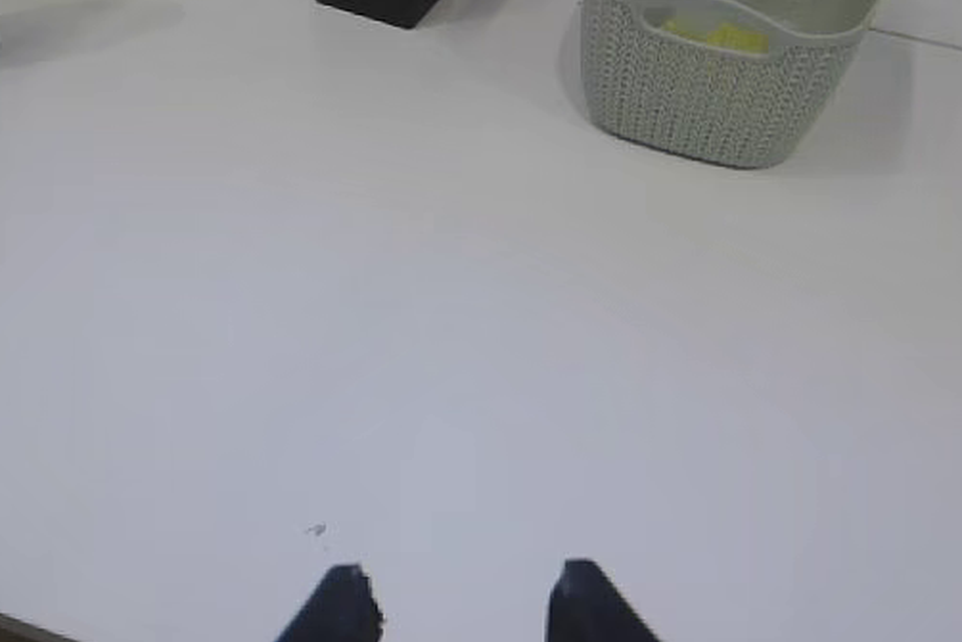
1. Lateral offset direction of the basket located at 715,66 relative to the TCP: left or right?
Right
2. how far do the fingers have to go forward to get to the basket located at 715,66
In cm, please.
Around 41.3 cm
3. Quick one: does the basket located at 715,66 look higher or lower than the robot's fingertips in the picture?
Higher
